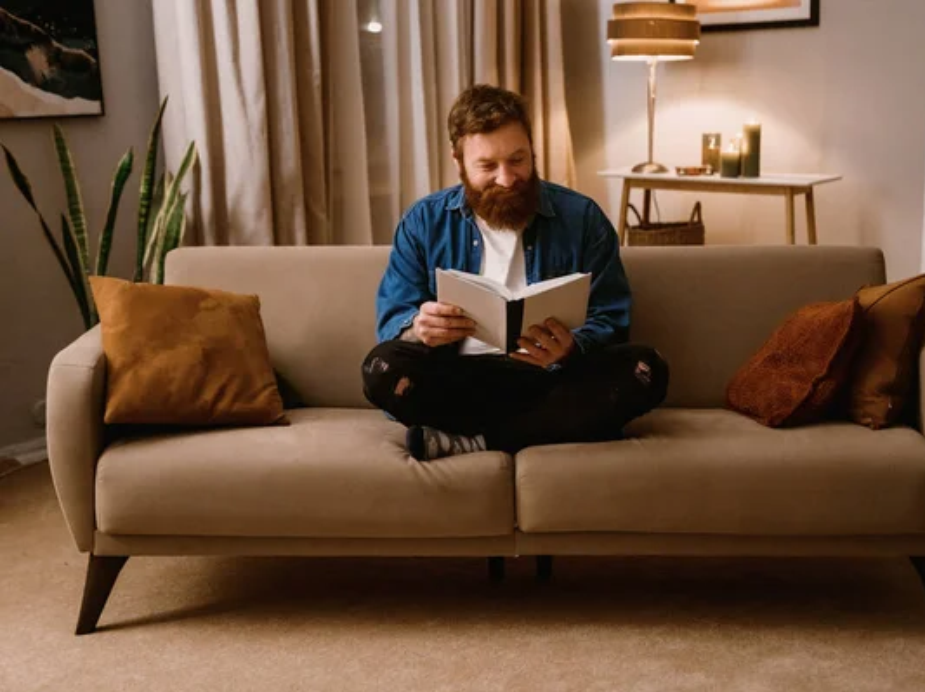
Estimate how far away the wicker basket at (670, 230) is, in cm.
460.5
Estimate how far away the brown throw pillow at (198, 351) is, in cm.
237.7
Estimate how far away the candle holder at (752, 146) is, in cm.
439.8
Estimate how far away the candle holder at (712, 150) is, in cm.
467.2
